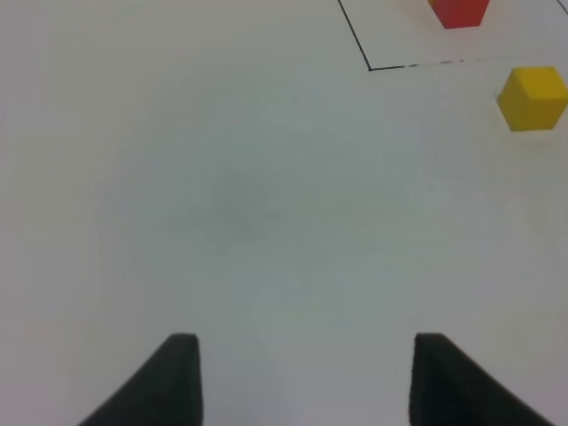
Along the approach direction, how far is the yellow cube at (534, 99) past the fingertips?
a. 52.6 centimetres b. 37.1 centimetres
b
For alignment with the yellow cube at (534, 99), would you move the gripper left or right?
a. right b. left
a
